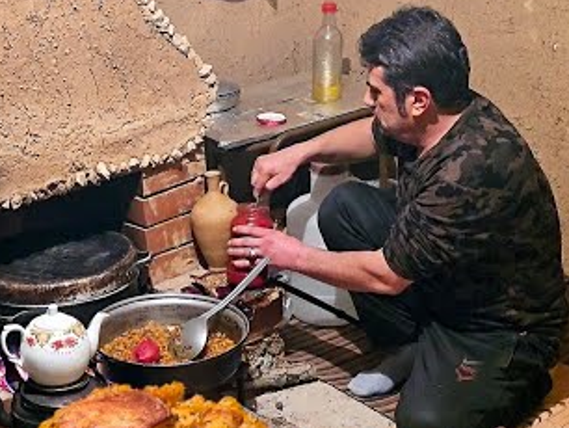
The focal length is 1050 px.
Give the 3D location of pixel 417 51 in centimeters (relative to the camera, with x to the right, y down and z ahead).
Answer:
(36, -44, 295)

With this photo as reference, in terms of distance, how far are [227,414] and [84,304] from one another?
83 centimetres

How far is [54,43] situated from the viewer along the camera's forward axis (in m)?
3.21

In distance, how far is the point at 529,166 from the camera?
310cm

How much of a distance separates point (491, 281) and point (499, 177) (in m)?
0.33

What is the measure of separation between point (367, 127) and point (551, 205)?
709mm

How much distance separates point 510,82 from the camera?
372 centimetres

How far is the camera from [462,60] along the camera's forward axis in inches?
119

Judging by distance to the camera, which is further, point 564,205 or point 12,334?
point 564,205

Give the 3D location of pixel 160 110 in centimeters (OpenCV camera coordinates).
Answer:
(-42, -35, 355)

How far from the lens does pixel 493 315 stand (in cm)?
321

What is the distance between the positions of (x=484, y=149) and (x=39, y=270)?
4.53 ft

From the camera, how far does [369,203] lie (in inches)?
143

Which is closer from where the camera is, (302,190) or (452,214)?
(452,214)

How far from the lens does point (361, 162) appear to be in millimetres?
3800

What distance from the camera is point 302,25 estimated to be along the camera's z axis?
4086 millimetres

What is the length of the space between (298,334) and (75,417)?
1246 mm

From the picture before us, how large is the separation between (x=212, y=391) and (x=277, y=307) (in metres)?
0.55

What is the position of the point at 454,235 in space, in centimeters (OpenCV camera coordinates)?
(48, 6, 304)

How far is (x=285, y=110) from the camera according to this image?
13.1 ft

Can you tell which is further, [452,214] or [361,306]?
[361,306]
